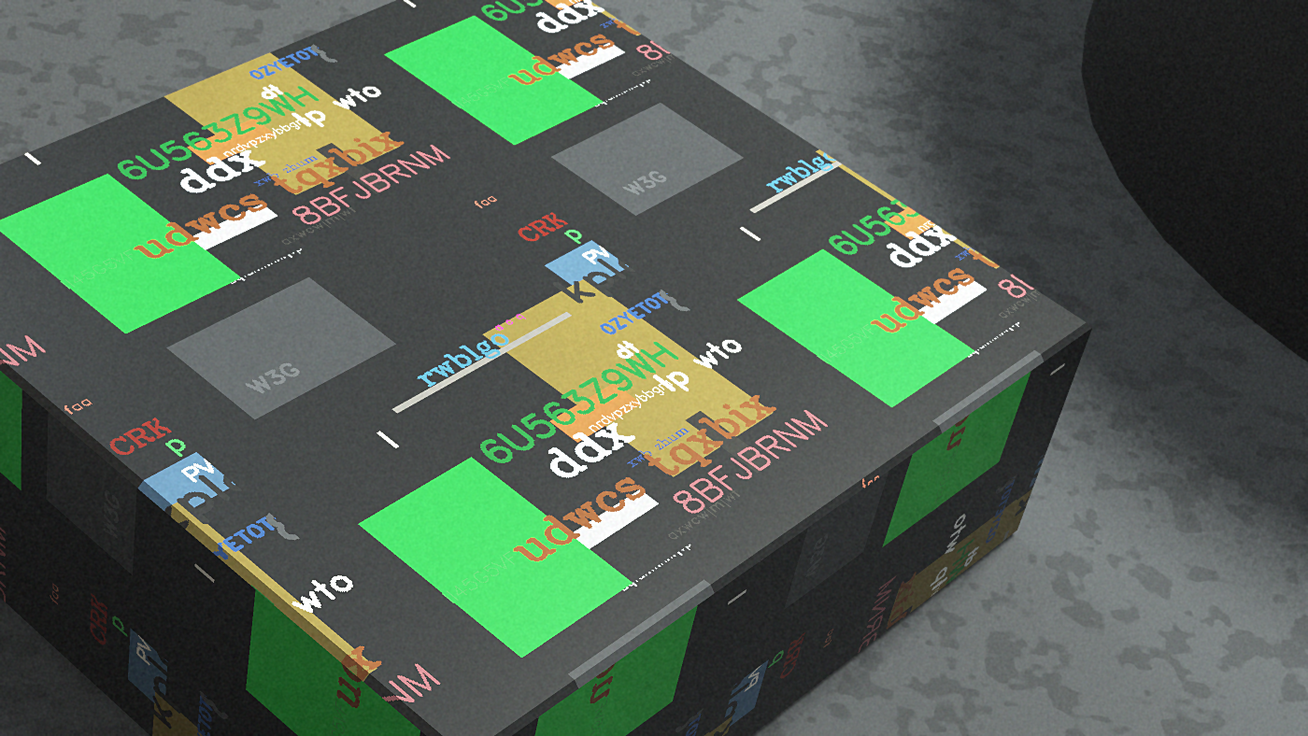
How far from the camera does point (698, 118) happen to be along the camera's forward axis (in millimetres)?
360

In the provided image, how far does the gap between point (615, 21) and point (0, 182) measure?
0.100 m

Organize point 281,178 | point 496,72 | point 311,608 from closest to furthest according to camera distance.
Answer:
point 311,608 < point 281,178 < point 496,72

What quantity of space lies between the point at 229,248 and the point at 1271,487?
166mm

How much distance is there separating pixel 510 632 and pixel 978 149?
0.627 ft

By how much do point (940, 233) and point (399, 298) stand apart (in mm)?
79

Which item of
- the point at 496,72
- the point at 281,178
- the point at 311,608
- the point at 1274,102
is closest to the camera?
the point at 311,608

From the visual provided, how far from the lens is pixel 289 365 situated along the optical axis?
0.304 meters

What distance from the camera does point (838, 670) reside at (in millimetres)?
338

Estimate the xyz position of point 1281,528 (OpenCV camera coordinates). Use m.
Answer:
(0.095, 0.024, 0.376)

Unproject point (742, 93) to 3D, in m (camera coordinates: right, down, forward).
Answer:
(0.016, -0.049, 0.440)

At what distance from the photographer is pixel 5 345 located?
0.979 feet

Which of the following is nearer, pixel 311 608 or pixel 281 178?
pixel 311 608

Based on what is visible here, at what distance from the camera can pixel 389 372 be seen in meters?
0.306

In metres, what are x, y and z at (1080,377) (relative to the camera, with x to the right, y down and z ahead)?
(0.068, 0.002, 0.395)

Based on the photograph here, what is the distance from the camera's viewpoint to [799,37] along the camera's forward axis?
45.8 centimetres

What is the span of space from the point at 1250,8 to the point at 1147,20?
0.108 feet

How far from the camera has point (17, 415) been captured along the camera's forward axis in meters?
0.298

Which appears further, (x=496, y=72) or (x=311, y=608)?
(x=496, y=72)

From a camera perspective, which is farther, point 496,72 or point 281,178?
point 496,72

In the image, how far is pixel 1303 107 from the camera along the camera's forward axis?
39.2cm

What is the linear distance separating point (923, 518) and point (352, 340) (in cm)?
7.9

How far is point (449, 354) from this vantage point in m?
0.311
